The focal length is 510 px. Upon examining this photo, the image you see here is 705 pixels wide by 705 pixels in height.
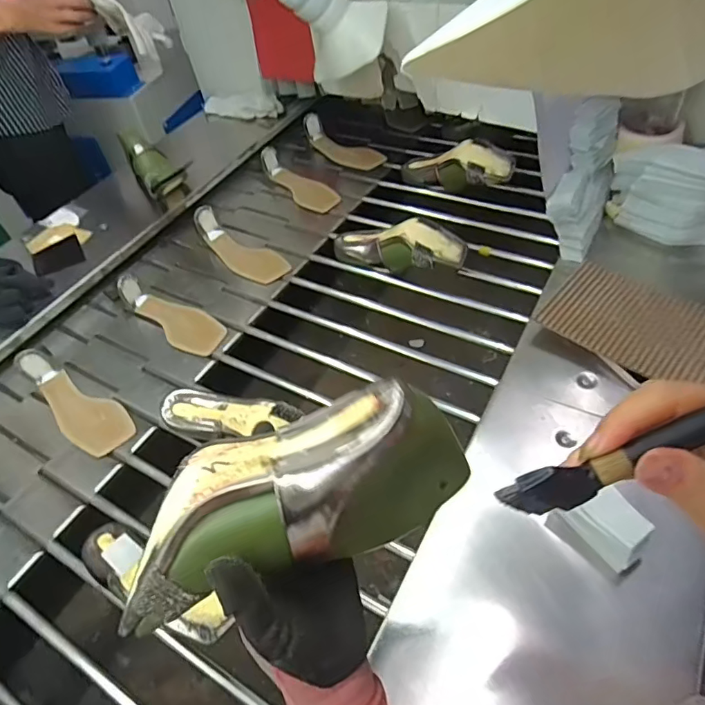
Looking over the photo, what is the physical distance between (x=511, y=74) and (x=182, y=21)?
99.4 cm

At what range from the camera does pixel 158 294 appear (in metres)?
0.872

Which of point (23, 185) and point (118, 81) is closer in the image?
point (23, 185)

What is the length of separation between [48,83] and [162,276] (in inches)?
23.55

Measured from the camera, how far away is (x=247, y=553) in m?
0.288

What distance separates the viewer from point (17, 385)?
77.6cm

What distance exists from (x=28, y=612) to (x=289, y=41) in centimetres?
104.5

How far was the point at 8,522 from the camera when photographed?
0.633 metres

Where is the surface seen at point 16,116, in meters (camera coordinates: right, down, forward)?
(-0.723, -0.508, 1.097)

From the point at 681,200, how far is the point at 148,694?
95.7 cm

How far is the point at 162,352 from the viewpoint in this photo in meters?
0.791

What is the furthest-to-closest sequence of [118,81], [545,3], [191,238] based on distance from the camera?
1. [118,81]
2. [191,238]
3. [545,3]

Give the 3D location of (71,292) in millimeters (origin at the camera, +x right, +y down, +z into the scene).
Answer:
(-481, -102, 871)

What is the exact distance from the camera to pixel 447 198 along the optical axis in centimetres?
95.0

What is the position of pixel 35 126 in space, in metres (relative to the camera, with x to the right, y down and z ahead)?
(-0.706, -0.503, 1.134)

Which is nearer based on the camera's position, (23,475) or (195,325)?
(23,475)

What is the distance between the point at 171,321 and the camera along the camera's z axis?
2.729ft

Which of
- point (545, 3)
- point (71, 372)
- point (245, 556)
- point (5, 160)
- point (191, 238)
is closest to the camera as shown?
point (245, 556)

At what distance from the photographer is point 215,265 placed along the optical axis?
0.984 meters

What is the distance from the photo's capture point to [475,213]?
36.59 inches

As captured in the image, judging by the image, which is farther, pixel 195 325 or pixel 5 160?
pixel 5 160

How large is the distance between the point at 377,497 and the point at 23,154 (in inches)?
51.49

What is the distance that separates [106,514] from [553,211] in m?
0.707
